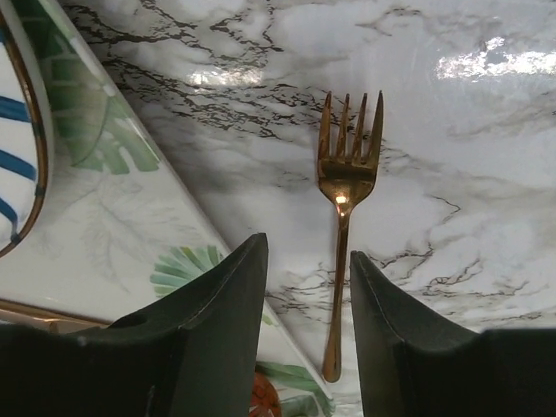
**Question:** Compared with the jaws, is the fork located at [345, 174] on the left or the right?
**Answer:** Right.

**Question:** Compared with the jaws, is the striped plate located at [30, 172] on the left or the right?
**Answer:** Left.

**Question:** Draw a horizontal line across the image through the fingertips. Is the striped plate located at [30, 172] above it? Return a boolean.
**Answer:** True.

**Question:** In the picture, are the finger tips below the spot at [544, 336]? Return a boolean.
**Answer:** False.

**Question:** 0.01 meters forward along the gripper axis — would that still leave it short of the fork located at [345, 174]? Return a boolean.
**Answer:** True

